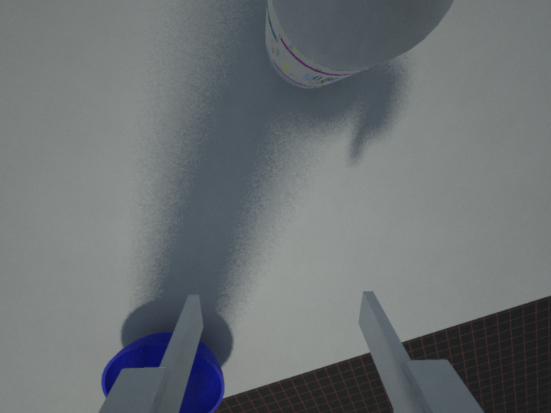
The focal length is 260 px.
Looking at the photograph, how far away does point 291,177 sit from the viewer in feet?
0.728

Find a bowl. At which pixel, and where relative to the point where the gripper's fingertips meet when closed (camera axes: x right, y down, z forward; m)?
(200,382), offset (-0.084, 0.137, 0.148)

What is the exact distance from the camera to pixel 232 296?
260 mm

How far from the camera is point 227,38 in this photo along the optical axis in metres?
0.185

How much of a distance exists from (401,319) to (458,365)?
1.340 metres

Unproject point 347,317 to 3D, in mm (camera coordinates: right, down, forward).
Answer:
(76, 116, 276)

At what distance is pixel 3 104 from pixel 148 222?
0.427 ft

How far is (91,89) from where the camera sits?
19.2 cm

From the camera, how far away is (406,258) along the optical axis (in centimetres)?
25.5

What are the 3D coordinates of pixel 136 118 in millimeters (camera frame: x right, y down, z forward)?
(-105, -67, 200)

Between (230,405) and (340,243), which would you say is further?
(230,405)

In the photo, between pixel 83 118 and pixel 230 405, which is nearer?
pixel 83 118

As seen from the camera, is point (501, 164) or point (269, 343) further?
point (269, 343)

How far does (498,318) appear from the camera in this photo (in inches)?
44.79

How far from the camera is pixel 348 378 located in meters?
1.217

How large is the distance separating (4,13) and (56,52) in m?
0.035

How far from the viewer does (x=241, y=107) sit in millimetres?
201

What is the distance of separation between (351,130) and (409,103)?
0.048 meters
